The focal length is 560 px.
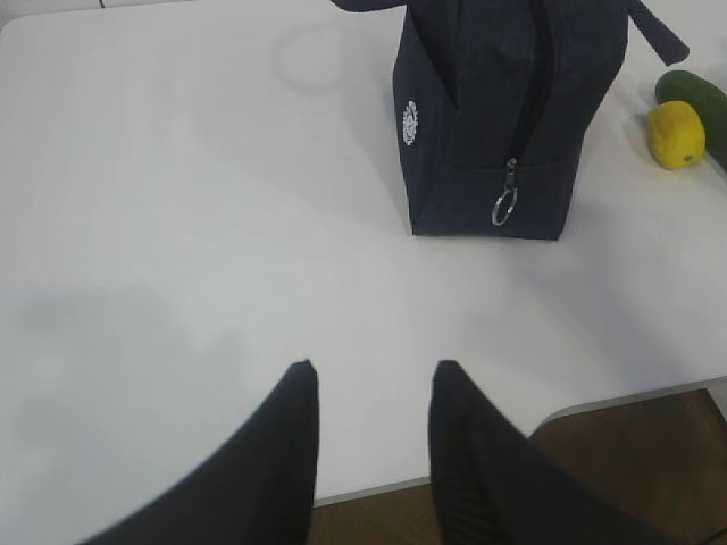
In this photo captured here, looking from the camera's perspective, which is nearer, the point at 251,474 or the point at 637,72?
the point at 251,474

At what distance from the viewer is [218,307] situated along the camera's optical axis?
1.389 feet

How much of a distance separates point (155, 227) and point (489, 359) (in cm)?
28.9

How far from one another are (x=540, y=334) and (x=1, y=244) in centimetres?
43.1

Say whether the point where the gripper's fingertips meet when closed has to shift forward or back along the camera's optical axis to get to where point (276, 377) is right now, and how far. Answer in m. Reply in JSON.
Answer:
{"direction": "forward", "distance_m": 0.270}

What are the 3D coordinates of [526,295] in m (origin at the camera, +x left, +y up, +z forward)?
(-0.126, -0.032, 0.432)

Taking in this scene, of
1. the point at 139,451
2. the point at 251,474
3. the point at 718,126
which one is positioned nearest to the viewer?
the point at 251,474

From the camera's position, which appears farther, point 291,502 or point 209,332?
point 209,332

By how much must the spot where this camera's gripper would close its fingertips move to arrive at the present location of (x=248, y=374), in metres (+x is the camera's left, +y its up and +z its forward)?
(0.083, -0.049, 0.272)

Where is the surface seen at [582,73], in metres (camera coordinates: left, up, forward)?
(-0.140, 0.116, 0.360)

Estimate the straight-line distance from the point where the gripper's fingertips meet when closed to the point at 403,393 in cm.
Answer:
27.2

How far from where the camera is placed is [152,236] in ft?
1.519

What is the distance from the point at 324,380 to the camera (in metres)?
0.389

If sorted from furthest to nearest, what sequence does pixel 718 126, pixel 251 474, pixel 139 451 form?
pixel 718 126 → pixel 139 451 → pixel 251 474

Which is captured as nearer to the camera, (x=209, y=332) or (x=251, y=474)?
(x=251, y=474)

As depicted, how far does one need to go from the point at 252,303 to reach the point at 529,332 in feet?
0.684

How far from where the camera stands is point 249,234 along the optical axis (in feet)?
1.527

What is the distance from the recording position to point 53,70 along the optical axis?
0.593 meters

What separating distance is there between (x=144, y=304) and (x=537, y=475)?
396mm

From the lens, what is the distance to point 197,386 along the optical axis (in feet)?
1.265

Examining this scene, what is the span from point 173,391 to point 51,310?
121 millimetres

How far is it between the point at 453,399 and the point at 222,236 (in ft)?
1.281

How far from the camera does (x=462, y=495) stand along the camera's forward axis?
0.087 m

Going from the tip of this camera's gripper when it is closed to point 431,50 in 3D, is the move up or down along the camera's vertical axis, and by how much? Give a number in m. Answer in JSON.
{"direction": "up", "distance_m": 0.182}

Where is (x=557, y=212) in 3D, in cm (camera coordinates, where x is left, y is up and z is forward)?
(-15.2, 3.2, 44.1)

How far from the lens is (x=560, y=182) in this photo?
0.423 meters

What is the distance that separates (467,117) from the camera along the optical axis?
1.237ft
